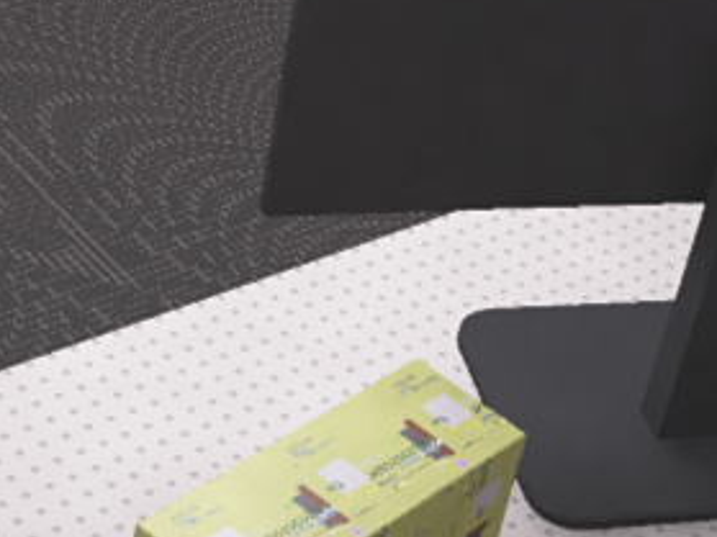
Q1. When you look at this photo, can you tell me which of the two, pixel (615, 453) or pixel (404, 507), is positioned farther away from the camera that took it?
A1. I think pixel (615, 453).

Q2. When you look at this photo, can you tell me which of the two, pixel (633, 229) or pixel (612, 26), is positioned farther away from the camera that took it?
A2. I think pixel (633, 229).

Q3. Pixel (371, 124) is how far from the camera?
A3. Depth: 1182 mm.

